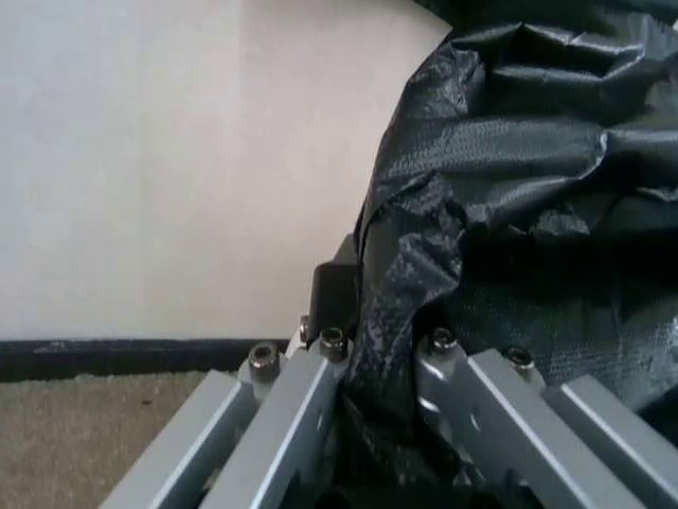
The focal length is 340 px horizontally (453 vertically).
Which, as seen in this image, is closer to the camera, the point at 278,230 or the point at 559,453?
the point at 559,453

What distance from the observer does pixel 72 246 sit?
31.7 centimetres

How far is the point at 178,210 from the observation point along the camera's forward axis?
1.063ft

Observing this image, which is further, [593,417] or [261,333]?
[261,333]

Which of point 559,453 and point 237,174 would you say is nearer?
point 559,453

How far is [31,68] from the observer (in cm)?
23.2

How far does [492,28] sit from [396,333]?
9.2 centimetres

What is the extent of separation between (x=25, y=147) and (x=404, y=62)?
11.98 inches

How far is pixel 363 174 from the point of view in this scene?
1.163 feet

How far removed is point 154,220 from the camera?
0.322 meters

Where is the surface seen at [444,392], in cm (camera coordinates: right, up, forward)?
(2.9, -2.7, 9.2)

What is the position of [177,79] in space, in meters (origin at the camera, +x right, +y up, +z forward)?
(-0.121, 0.103, 0.259)

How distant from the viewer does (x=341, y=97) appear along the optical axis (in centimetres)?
30.0

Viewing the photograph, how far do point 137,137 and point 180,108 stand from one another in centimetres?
4.0

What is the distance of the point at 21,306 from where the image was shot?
0.341 m

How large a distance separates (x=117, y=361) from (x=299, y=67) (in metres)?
0.353

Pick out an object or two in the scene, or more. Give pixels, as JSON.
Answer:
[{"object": "wrinkled bag", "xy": [509, 212]}]

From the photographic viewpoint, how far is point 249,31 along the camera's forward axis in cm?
25.2
